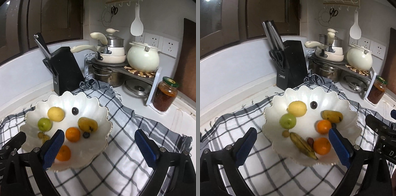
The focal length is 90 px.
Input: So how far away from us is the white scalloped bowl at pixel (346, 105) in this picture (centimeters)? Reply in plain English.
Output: Around 29.6 centimetres.
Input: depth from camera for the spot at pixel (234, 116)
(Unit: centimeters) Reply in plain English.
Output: It's roughly 30.0 centimetres from the lens.
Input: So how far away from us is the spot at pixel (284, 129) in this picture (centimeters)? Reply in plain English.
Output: I'd say 26.5 centimetres.
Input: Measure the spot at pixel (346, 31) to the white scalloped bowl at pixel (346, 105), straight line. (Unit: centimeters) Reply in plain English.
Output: Somewhere around 51.2 centimetres.
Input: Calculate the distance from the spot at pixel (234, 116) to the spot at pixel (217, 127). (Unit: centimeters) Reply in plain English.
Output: They're about 9.3 centimetres apart.
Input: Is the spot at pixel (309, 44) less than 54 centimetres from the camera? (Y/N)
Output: Y
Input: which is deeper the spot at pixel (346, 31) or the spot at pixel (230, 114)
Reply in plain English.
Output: The more distant is the spot at pixel (346, 31).
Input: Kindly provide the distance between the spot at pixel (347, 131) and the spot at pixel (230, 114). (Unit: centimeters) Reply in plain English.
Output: About 43.4 centimetres, straight-line.
